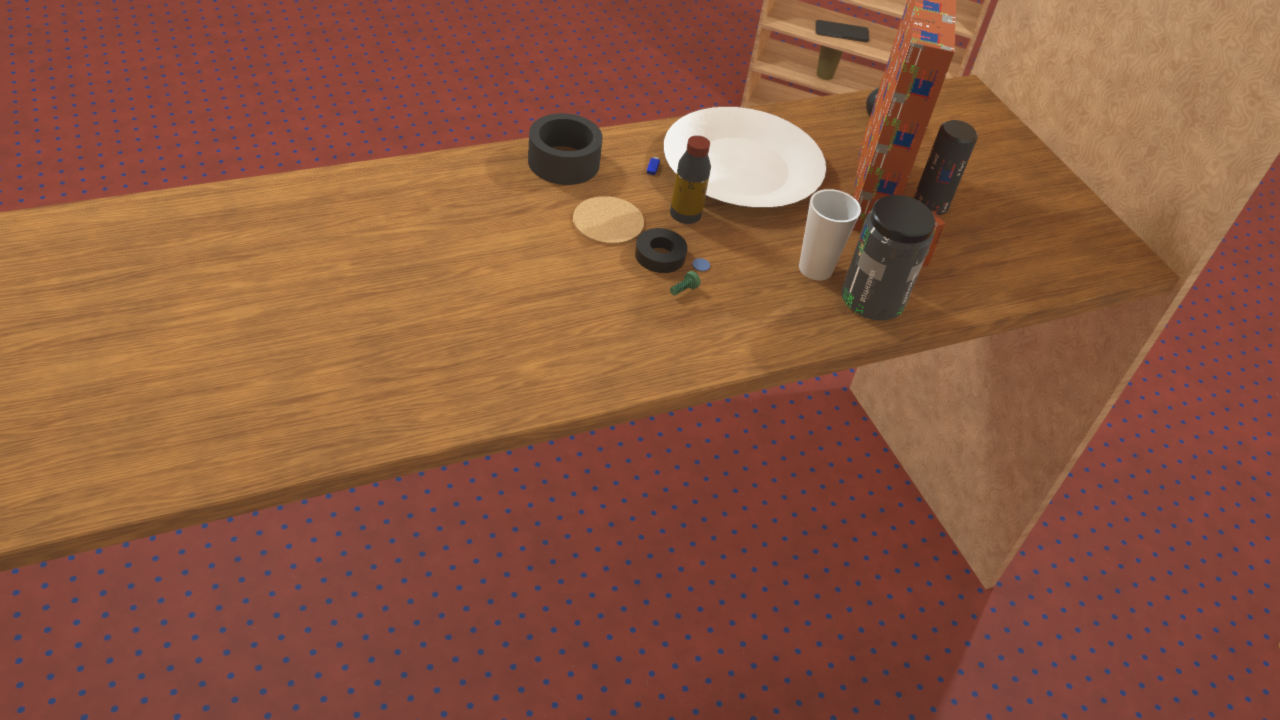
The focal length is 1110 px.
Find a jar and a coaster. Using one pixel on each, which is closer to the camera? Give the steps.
Jar: pixel (888, 257), depth: about 135.1 cm
Coaster: pixel (608, 220), depth: about 150.2 cm
Compare the depths: 135.1 < 150.2
Closer to the camera: jar
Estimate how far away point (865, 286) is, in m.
1.40
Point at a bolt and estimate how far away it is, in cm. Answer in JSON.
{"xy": [686, 283], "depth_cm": 141.7}
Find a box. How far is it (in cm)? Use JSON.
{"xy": [905, 101], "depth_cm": 139.7}
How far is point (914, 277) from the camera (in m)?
1.39
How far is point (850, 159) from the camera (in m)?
1.67
